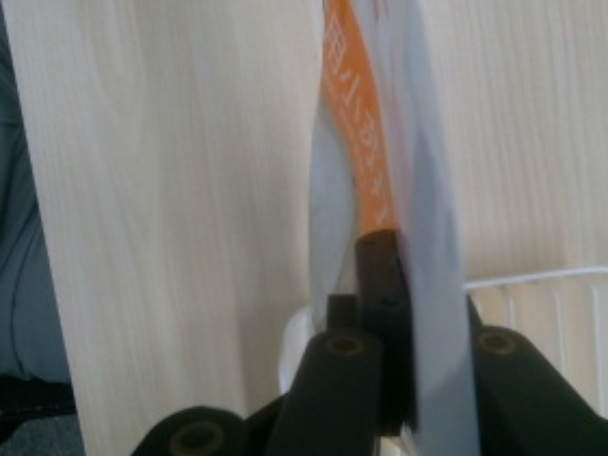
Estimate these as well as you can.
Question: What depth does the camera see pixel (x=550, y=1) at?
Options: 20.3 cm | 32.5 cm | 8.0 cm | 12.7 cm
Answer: 32.5 cm

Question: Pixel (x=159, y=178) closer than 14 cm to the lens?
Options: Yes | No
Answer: No

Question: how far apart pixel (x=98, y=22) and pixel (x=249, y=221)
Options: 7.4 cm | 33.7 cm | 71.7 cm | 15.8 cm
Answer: 15.8 cm

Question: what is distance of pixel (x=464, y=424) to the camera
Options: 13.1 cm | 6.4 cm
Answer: 6.4 cm

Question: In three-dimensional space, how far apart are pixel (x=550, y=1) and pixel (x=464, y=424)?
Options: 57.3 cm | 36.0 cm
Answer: 36.0 cm

